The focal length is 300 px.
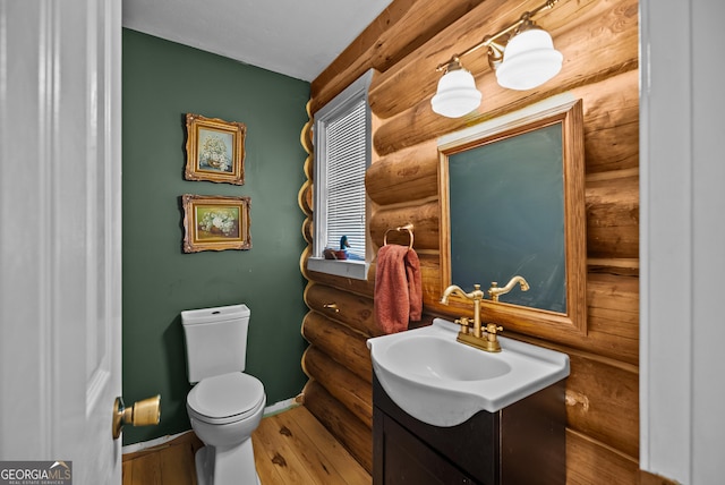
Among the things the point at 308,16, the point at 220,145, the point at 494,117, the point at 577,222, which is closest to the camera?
the point at 577,222

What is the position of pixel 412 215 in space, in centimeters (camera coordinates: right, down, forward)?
(28, -15, 168)

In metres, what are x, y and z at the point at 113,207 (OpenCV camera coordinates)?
(-0.51, -0.07, 0.61)

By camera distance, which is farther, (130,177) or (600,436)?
(130,177)

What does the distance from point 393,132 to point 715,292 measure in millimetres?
1586

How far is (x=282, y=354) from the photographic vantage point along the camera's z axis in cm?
255

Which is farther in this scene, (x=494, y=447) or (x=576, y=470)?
(x=576, y=470)

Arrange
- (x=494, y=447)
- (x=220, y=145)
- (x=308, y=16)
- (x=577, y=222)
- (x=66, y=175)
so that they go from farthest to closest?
(x=220, y=145), (x=308, y=16), (x=577, y=222), (x=494, y=447), (x=66, y=175)

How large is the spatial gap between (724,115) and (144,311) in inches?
104

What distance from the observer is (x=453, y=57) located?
128cm

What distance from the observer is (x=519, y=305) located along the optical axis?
117 cm

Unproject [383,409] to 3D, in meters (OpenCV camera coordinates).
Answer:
(0.08, 0.65, 1.16)

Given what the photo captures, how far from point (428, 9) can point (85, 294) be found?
1.82 meters

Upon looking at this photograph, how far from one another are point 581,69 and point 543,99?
13 centimetres

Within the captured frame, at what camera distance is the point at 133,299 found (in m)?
2.00

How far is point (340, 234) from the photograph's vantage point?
2.47 m

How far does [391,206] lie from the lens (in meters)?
1.87

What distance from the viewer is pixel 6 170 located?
9.7 inches

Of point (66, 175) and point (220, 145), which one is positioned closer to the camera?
point (66, 175)

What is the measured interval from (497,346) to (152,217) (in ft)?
7.34

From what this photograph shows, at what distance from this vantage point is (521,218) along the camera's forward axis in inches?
46.4

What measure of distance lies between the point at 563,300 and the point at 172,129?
2512mm

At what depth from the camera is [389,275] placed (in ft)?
5.07
